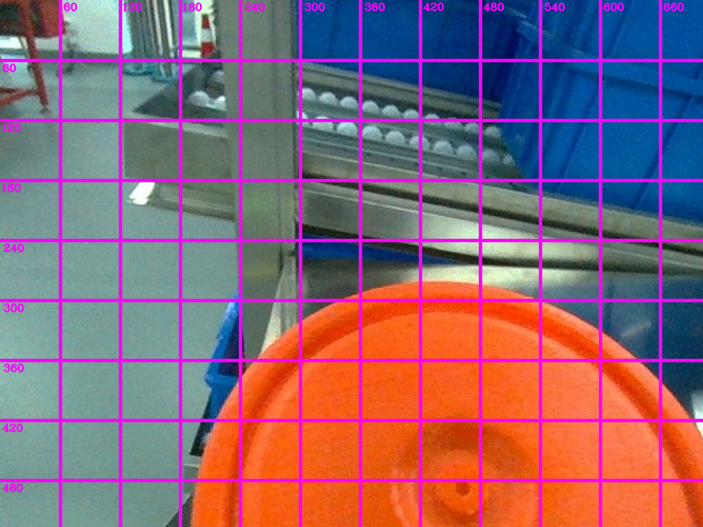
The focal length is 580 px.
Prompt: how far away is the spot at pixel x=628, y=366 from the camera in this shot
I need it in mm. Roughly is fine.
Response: 70

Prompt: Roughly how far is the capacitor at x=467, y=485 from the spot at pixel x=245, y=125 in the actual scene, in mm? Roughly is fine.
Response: 553

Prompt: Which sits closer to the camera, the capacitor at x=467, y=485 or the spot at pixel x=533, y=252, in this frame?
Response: capacitor at x=467, y=485

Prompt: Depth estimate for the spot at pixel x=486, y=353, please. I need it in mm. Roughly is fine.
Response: 72

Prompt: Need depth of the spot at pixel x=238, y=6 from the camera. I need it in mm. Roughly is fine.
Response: 528

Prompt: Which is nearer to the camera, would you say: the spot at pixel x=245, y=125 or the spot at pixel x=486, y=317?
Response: spot at pixel x=486, y=317

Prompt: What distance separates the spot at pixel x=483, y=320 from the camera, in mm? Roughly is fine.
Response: 72

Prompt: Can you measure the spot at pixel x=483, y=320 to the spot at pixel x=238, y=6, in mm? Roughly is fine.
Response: 524

